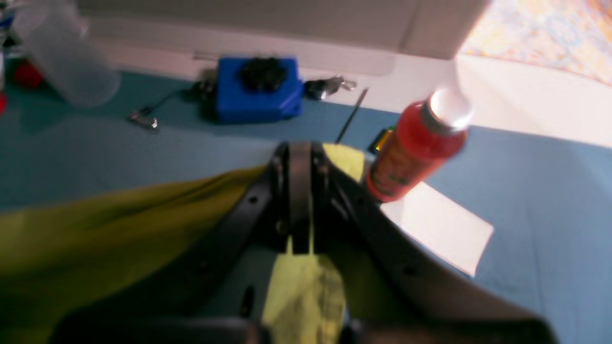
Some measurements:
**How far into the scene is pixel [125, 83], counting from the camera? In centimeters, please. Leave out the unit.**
41.4

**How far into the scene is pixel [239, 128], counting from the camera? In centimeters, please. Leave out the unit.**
39.4

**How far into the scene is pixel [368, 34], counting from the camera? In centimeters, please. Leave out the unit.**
44.1

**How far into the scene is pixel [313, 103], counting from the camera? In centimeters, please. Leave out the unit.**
41.8

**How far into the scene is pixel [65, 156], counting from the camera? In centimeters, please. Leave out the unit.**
36.1

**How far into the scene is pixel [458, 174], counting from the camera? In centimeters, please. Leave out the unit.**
38.3

